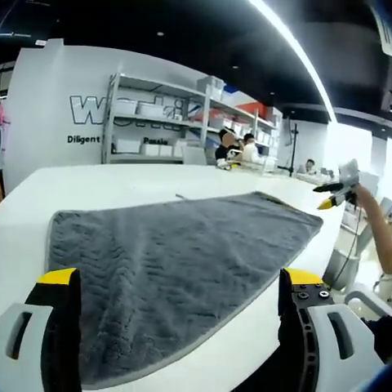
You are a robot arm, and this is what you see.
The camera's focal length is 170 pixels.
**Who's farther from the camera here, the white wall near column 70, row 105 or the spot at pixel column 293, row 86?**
The spot at pixel column 293, row 86.

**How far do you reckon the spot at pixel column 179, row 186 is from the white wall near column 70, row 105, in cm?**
246.7cm.

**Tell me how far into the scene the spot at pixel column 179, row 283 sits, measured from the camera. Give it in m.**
0.196m.

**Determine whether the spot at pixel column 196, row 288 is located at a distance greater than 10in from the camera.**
Nope.

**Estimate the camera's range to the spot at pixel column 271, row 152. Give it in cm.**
478.7cm.

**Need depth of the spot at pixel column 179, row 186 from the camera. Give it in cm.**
67.9cm.

